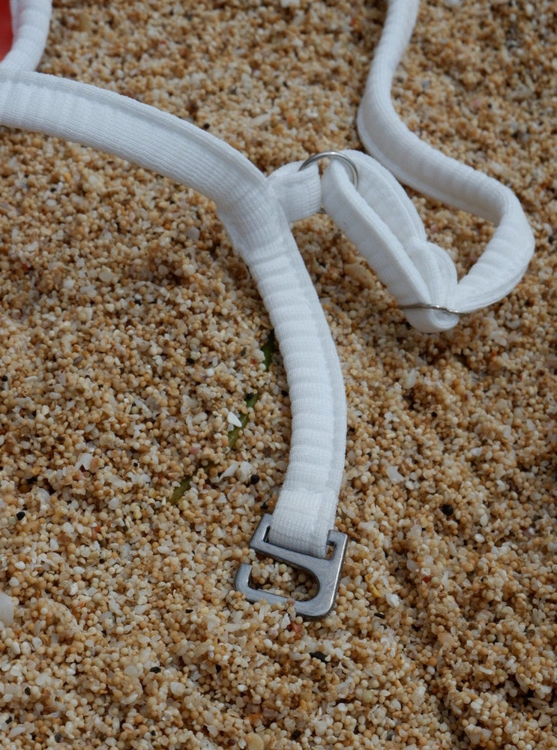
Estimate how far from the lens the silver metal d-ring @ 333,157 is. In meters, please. 0.282 meters.
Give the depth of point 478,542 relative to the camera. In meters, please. 0.265 meters.
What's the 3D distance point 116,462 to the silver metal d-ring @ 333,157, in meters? 0.085 meters.
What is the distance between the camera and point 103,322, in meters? 0.269 meters.
